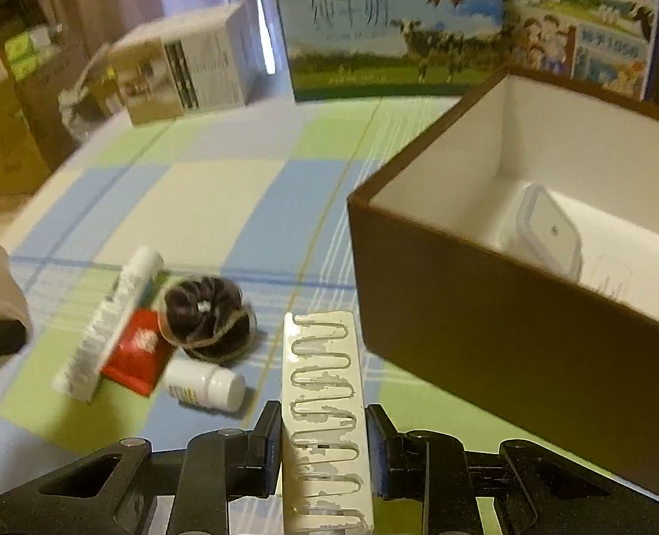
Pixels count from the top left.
the surface at 567,138 observed depth:
34.2 centimetres.
the surface at 339,465 observed depth:
11.5 centimetres.
the surface at 610,312 observed depth:
14.6 centimetres.
the surface at 8,480 observed depth:
23.2 centimetres.
